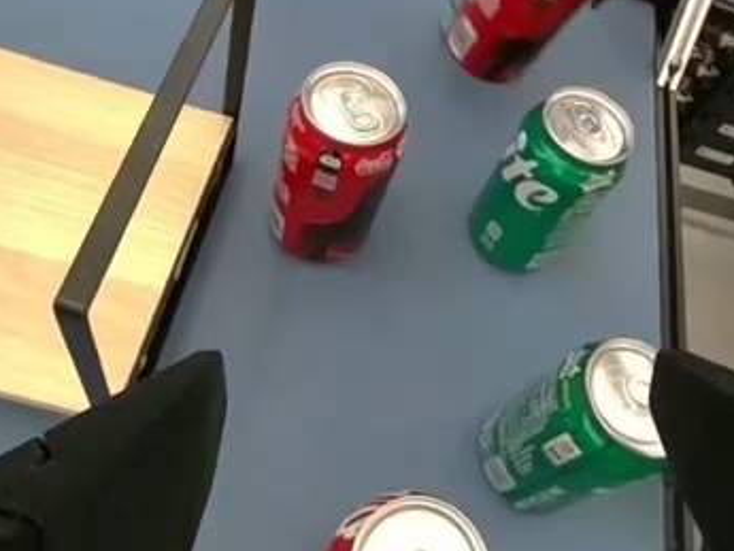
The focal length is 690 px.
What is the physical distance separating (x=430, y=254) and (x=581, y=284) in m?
0.112

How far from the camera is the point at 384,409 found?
412 mm

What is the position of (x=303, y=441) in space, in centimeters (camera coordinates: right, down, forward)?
(-3.6, 9.4, 39.3)

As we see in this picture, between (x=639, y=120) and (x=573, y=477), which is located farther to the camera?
(x=639, y=120)

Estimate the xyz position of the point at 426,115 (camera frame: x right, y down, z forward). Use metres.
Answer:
(0.046, -0.123, 0.527)

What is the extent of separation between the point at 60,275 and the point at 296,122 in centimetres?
14.6

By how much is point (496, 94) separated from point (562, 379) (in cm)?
30.3

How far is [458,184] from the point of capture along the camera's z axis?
0.504m

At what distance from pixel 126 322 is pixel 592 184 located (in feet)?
0.862

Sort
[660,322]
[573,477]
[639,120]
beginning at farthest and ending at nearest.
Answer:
[639,120] → [660,322] → [573,477]

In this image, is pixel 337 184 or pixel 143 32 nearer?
pixel 337 184

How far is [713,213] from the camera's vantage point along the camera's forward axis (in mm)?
1625

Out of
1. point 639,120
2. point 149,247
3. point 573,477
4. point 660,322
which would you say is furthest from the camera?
point 639,120

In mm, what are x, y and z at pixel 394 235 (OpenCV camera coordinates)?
(19, -28, 471)

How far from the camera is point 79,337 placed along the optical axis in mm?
233

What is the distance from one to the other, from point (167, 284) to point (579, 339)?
27.1 cm

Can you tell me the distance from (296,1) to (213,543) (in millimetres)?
409

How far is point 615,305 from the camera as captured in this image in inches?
19.16

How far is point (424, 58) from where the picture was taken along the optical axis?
55.5cm

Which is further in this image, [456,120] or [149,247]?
[456,120]

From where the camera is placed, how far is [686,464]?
96 mm

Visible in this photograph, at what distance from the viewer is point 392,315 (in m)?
0.442

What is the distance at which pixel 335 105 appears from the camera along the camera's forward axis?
1.149 ft
